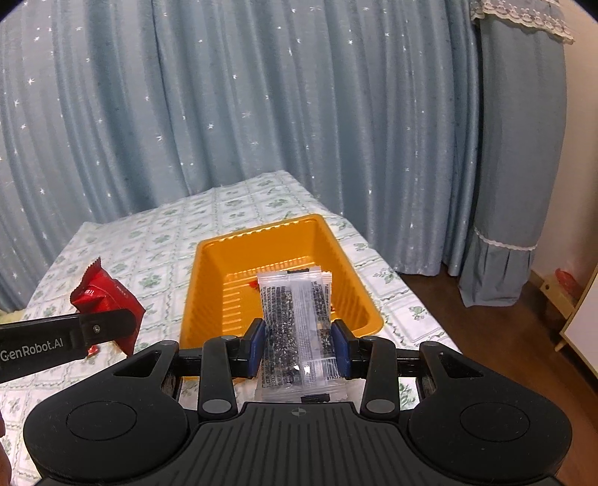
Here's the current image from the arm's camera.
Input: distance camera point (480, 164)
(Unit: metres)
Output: 1.030
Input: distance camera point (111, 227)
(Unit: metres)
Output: 0.773
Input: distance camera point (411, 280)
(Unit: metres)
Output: 1.470
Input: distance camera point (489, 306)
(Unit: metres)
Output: 1.208
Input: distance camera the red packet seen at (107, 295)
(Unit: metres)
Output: 0.154
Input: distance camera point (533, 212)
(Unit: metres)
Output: 0.868
